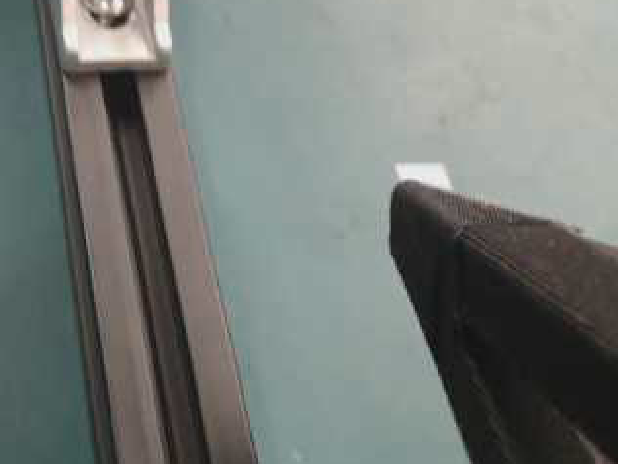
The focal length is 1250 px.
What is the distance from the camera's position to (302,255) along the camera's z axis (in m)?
0.243

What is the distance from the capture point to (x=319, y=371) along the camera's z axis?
0.747 feet

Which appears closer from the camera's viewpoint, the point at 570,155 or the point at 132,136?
the point at 132,136

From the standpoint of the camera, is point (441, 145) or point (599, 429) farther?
point (441, 145)

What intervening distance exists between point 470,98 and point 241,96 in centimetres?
5.2

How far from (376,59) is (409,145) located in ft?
0.084

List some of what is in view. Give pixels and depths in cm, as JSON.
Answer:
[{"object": "black rail", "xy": [159, 339], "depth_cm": 18.4}]

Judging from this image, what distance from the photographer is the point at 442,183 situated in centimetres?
26.3

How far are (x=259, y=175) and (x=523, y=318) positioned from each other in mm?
128

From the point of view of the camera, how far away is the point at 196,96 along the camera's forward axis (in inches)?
10.31

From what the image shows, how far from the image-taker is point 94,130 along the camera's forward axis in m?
0.202

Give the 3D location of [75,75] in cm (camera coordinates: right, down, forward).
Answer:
(-4.0, -2.7, 20.8)

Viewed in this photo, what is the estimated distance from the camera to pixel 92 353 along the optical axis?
0.611ft

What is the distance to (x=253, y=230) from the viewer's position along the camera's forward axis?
0.244 meters

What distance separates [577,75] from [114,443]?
16.3cm

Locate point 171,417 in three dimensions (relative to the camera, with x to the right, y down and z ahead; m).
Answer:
(-0.019, 0.026, 0.176)

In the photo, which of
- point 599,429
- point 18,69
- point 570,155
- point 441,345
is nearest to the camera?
point 599,429

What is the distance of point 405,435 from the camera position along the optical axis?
0.734ft
